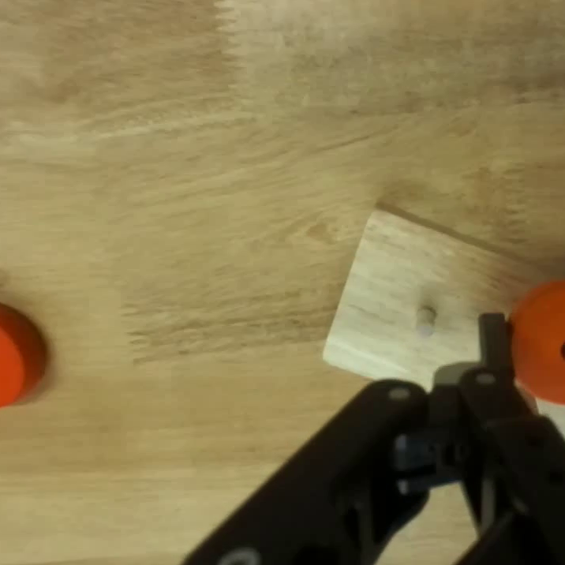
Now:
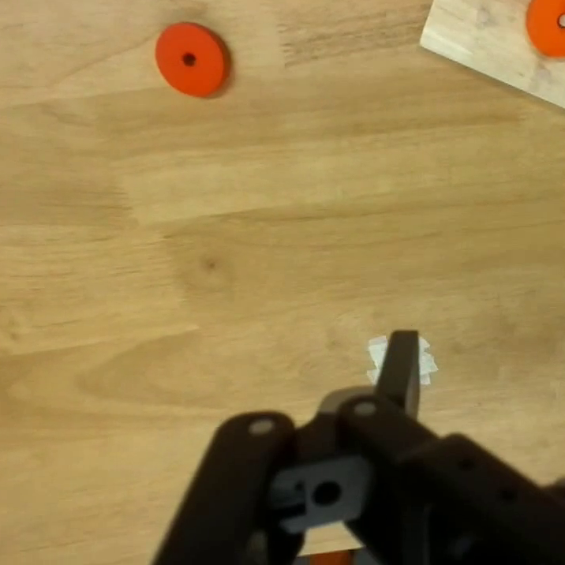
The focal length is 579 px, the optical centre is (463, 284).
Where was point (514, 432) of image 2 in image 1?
out of view
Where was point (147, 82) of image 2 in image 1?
out of view
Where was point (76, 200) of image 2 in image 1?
out of view
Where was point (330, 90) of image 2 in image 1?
[208, 398]
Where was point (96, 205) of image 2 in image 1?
out of view
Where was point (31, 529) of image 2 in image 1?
out of view
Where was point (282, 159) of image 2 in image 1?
[132, 491]
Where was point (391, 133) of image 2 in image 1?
hidden
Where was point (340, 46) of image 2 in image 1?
[224, 338]
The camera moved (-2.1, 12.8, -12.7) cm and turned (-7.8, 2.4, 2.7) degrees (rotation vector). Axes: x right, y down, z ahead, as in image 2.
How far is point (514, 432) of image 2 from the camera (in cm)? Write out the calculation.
In image 1: out of view, so can't triangulate
Estimated depth ≈ 44.0 cm
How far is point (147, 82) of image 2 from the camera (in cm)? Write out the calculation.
In image 1: out of view, so can't triangulate
Estimated depth ≈ 32.3 cm
